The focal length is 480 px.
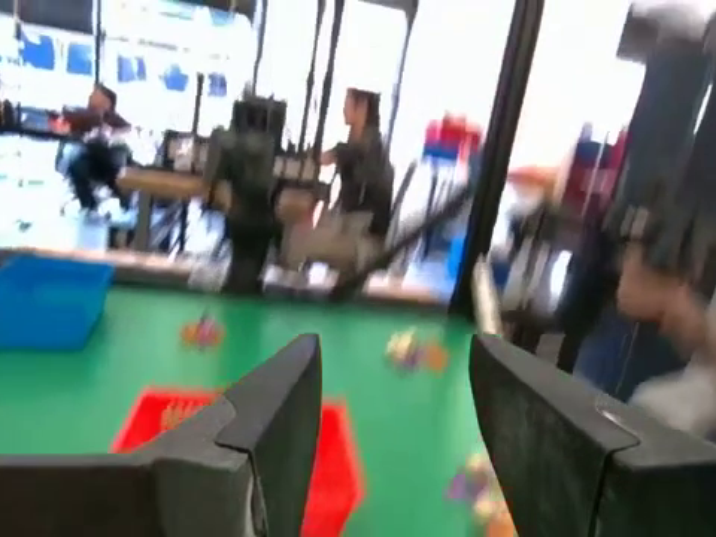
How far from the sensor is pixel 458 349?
685mm

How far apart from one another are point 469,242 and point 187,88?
316.1cm

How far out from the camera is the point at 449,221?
840 mm

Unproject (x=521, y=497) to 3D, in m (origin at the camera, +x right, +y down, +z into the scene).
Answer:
(0.028, 0.039, 0.081)

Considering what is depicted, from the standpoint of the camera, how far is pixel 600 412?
0.07 metres

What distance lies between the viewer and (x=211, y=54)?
3.28m

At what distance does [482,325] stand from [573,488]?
731 millimetres

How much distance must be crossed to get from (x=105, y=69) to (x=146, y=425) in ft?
12.14

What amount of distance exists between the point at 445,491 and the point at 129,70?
3710 millimetres

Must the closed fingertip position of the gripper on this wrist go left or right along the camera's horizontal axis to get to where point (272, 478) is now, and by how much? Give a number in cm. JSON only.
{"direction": "left", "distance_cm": 2.0}

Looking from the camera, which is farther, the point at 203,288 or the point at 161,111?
the point at 161,111

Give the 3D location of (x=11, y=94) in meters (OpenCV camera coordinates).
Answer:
(-2.404, -1.204, 3.283)

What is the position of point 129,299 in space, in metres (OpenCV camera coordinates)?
(-0.315, 0.042, 0.657)

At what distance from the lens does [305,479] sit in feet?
0.28

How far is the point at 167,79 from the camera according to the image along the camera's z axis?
3.35m

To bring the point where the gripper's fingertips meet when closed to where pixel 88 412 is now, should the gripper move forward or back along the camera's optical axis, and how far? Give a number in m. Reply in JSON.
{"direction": "forward", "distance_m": 0.299}

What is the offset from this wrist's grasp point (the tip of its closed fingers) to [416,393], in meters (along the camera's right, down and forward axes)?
(0.057, 0.120, 0.432)

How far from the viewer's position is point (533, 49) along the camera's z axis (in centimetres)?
72.4

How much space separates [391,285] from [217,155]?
1.278ft

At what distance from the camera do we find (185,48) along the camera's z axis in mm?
3279

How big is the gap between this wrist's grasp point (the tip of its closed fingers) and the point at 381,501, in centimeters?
30.3

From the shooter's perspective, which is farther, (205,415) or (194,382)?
(194,382)

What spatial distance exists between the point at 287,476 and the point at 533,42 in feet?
2.58

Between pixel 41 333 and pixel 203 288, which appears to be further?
pixel 203 288

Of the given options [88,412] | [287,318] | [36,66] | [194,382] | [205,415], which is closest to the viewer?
[205,415]

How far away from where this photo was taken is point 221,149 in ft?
1.91

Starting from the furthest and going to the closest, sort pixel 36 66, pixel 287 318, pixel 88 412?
1. pixel 36 66
2. pixel 287 318
3. pixel 88 412
